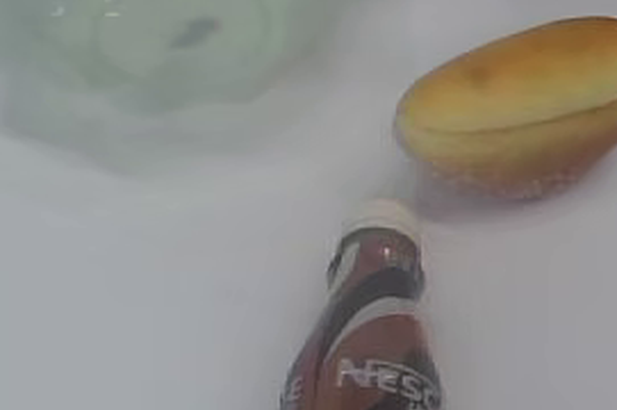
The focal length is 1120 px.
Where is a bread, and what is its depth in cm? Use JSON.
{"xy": [527, 108], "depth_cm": 44.4}
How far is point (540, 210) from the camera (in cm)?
48.1
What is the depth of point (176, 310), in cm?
45.8
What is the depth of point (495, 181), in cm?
46.2
